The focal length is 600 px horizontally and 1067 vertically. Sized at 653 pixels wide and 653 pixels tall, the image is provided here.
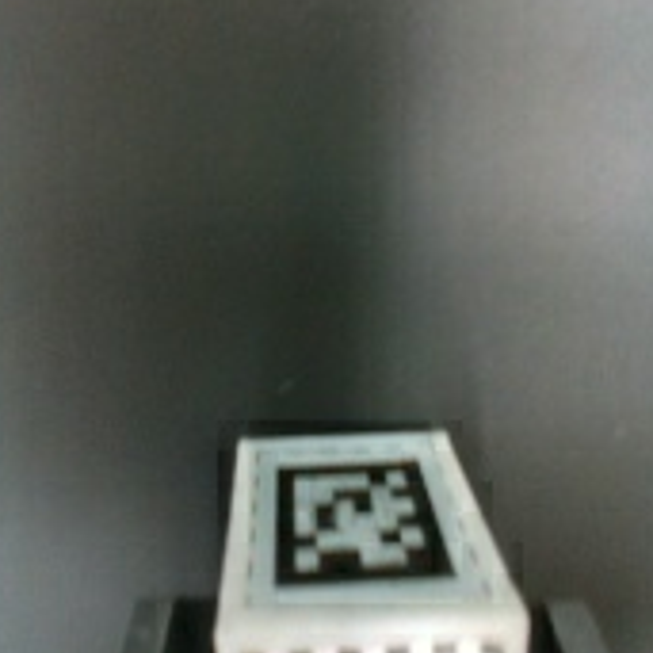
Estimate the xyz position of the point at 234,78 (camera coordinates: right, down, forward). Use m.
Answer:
(-0.015, -0.022, 0.096)

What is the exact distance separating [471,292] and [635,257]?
1.12 inches

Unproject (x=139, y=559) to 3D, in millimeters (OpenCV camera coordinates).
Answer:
(-33, 23, 105)

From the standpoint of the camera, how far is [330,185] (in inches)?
3.92

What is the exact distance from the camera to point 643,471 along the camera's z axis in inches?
4.33

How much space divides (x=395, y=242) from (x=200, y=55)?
0.04 m

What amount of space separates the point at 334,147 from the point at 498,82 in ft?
0.09

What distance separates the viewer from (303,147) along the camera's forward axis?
0.323ft

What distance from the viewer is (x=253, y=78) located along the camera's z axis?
0.10 m

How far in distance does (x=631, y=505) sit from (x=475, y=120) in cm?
5.0

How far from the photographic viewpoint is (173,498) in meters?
0.10

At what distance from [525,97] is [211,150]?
5.2 cm

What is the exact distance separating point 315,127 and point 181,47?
0.073 ft

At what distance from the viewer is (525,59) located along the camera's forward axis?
0.326 feet

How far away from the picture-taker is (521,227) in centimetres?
10.3

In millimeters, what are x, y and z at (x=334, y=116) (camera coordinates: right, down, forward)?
(1, -19, 98)

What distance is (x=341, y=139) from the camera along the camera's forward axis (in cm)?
9.9

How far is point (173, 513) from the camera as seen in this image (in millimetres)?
104
